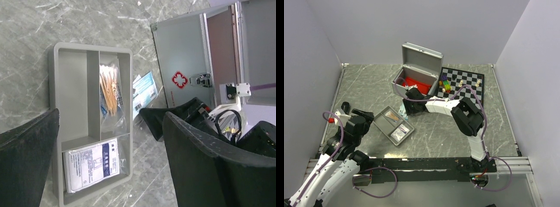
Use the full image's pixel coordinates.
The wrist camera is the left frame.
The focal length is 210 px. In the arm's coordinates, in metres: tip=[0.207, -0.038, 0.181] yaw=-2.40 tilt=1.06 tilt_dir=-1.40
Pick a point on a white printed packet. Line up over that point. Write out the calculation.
White printed packet: pixel (93, 165)
Going straight down, the gripper lands at: (25, 98)
Gap right in the picture: about 0.095 m
Gap up in the picture: about -0.111 m
Picture right, in the arm's axes = (cos(yaw), sin(yaw)) = (cos(-2.40), sin(-2.40)) = (-0.737, -0.675)
Picture up, in the arm's axes = (-sin(yaw), cos(yaw)) = (0.675, -0.737)
Move = gap right * picture right + gap up * picture up = 0.095 * (-0.737, -0.675) + (-0.111) * (0.675, -0.737) = (-0.145, 0.018) m
Goal = tip + move = (0.207, -0.038) + (-0.145, 0.018) = (0.062, -0.020) m
Distance to move = sqrt((-0.145)^2 + 0.018^2) = 0.146 m
Lined up before moving (within 0.02 m)? 0.146 >= 0.02, so no
